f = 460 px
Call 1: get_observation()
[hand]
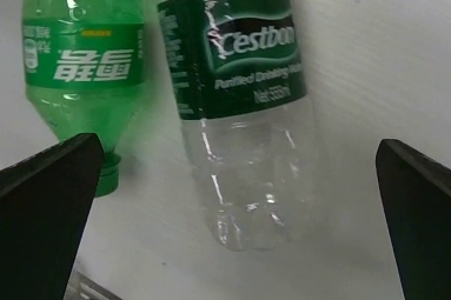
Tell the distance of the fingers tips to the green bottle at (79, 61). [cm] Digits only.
10.7

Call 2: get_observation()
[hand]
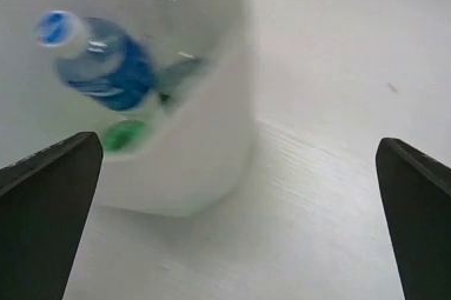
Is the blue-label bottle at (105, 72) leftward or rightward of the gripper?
left

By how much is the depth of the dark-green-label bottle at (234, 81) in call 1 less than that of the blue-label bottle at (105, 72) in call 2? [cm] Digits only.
18.8

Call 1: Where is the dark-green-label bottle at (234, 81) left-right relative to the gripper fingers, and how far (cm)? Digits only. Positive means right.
-0.3

